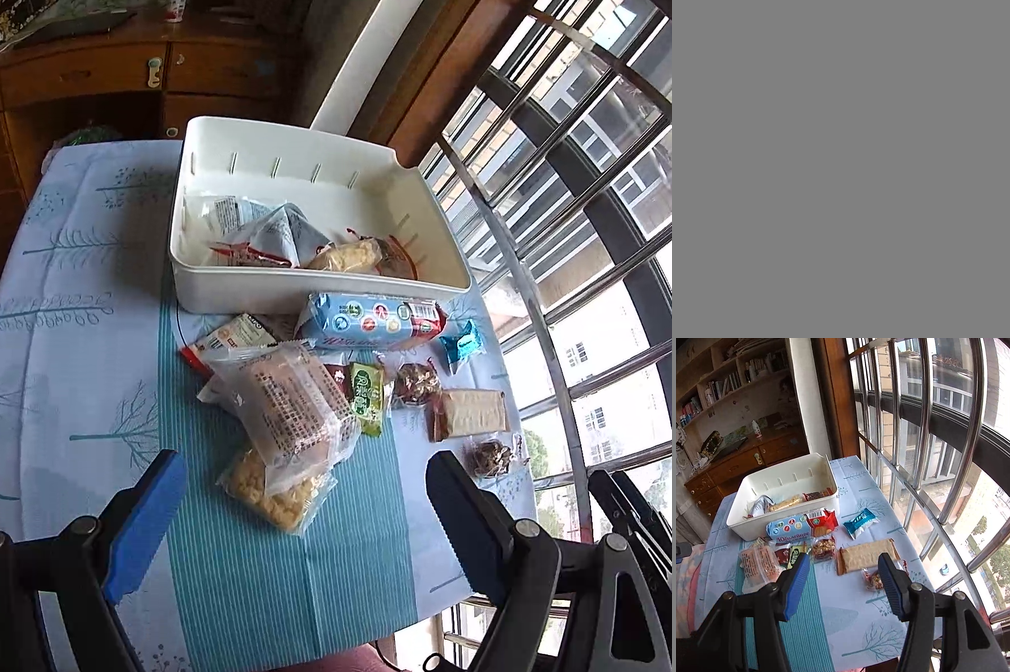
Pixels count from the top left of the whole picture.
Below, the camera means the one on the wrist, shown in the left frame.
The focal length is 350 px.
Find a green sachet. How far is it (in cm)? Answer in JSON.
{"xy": [366, 398], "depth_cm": 34.3}
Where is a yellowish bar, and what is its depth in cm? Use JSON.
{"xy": [351, 256], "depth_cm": 33.3}
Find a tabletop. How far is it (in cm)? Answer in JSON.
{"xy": [89, 342], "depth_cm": 29.6}
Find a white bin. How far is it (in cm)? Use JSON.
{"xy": [214, 296], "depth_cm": 30.7}
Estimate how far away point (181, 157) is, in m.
0.30
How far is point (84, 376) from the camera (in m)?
0.28
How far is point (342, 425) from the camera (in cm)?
27.8
